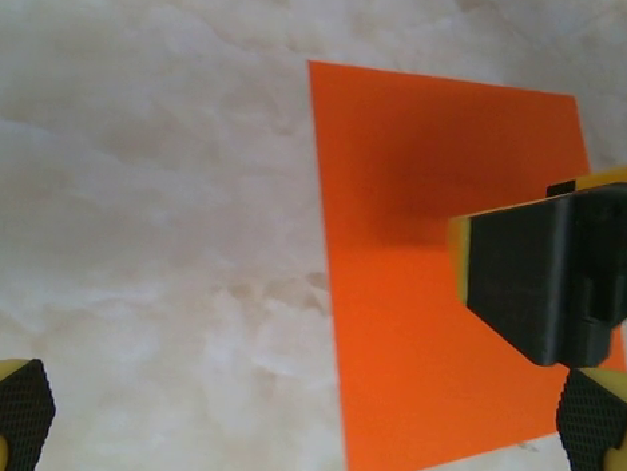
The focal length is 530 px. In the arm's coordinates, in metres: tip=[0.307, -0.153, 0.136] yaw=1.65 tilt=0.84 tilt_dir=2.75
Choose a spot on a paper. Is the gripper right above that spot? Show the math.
Paper: at (417, 315)
Spot straight below the gripper: (158, 365)
Offset right in the image: about 0.122 m
Offset up in the image: about 0.022 m
Image right, in the arm's axes = (cos(yaw), sin(yaw)) = (cos(1.65), sin(1.65)) = (-0.079, 0.997)
Image up, in the arm's axes = (-sin(yaw), cos(yaw)) = (-0.997, -0.079)
Move = offset right * image right + offset up * image up = 0.122 * (-0.079, 0.997) + 0.022 * (-0.997, -0.079) = (-0.032, 0.120) m
Goal = tip + move = (0.307, -0.153) + (-0.032, 0.120) = (0.275, -0.033) m
Length of the move = sqrt((-0.032)^2 + 0.120^2) = 0.124 m
Lined up (within 0.02 m)? 0.124 >= 0.02, so no
